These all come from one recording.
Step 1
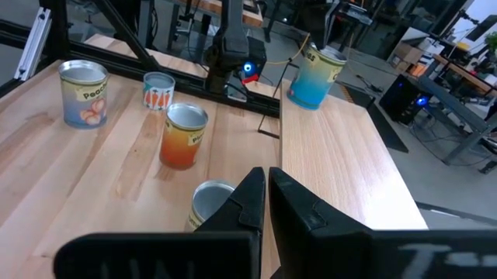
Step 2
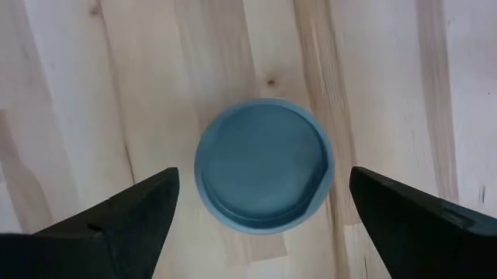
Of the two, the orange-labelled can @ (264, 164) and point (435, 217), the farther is the orange-labelled can @ (264, 164).
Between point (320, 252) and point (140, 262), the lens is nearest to point (140, 262).
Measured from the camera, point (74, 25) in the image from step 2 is 0.16m away.
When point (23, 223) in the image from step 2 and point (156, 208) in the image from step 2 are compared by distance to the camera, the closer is point (156, 208) in the image from step 2.
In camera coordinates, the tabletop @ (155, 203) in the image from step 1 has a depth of 0.38m.
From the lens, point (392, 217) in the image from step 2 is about 0.08m away.
